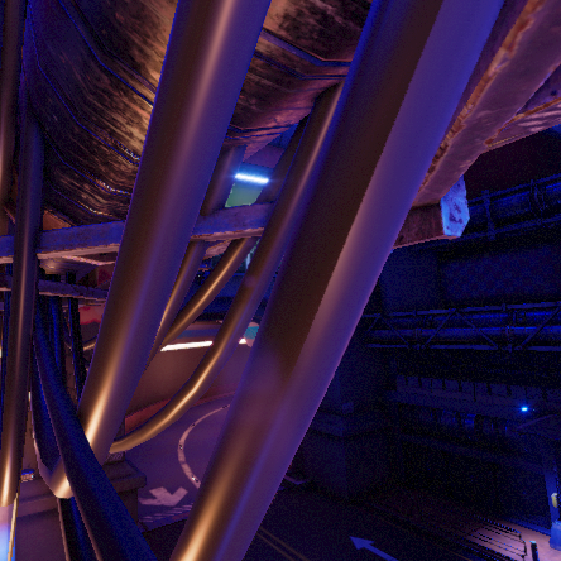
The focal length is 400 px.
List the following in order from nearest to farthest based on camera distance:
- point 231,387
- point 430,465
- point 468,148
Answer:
1. point 468,148
2. point 430,465
3. point 231,387

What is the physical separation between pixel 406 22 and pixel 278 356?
25.8 inches

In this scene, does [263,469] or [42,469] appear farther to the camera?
[42,469]

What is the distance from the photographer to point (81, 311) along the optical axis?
17.6 meters

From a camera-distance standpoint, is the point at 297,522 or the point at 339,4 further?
the point at 297,522

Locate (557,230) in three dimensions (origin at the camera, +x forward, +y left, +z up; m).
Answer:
(24.81, -16.07, 3.01)

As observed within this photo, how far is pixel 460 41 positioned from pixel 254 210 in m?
1.38

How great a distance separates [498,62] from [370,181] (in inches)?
13.5

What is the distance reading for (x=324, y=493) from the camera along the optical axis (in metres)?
26.1

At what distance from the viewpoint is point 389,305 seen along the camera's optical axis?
28.7 metres

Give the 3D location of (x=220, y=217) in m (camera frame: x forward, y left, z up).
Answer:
(1.98, 0.30, 0.32)

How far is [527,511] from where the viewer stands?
21.5 m

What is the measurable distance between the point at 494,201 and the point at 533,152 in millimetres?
4092

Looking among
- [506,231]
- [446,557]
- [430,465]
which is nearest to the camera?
[446,557]

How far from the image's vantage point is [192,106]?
2.98 ft

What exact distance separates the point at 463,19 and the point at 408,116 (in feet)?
0.50

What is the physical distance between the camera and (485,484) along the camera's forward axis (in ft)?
75.9

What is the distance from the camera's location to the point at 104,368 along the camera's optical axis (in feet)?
4.58

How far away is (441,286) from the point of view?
28446 millimetres

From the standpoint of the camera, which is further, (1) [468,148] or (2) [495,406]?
(2) [495,406]

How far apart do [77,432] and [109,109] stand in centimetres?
127

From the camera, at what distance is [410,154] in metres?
0.70

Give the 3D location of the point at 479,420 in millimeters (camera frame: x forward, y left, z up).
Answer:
(23380, -10706, -7503)
